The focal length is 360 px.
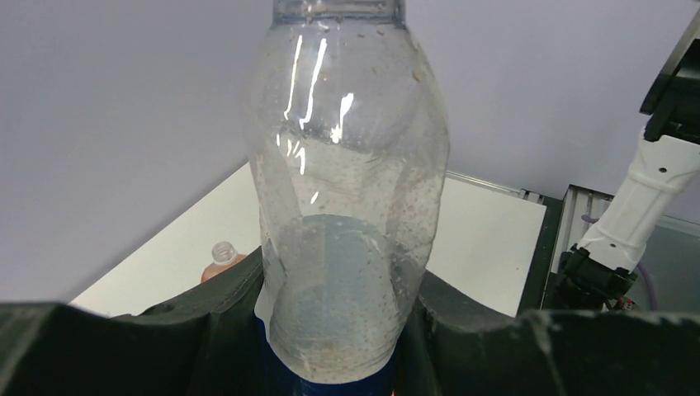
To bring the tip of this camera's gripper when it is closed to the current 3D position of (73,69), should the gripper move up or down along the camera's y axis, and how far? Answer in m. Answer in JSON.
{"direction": "up", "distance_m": 0.221}

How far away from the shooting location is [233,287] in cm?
8.9

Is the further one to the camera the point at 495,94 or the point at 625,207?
the point at 495,94

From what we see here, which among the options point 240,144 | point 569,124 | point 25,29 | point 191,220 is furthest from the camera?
point 240,144

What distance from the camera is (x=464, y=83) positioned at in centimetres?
76.8

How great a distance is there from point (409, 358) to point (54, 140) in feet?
2.23

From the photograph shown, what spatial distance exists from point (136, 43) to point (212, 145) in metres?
0.27

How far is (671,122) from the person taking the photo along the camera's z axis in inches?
13.62

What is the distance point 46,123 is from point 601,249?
0.81 metres

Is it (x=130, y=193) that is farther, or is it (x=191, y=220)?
(x=191, y=220)

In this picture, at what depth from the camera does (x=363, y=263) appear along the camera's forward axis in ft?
0.22

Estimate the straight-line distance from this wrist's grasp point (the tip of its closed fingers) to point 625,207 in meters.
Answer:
0.43

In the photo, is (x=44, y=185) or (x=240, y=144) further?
(x=240, y=144)

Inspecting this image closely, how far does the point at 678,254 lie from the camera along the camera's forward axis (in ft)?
2.12

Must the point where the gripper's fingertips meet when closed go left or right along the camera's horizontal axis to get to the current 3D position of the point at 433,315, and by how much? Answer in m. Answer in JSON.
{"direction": "right", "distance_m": 0.022}

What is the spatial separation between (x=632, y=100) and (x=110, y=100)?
91.2cm

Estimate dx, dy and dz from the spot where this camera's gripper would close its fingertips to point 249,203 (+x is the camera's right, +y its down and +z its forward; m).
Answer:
(-0.221, -0.015, 0.674)

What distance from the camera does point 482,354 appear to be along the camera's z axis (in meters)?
0.05

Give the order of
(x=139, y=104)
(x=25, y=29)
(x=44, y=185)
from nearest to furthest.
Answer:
(x=25, y=29), (x=44, y=185), (x=139, y=104)

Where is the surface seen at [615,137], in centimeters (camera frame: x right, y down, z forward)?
(51.2, -12.5, 67.6)

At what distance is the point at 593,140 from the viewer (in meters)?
0.70

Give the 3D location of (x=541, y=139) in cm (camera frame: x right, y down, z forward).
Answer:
(41.0, -13.4, 75.0)

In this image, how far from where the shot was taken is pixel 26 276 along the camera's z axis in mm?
579

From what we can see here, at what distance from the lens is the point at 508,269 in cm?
64.8

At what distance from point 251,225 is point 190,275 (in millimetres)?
157

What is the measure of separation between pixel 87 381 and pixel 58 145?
682 mm

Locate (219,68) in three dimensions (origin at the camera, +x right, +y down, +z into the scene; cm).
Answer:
(-28.4, -29.4, 78.2)
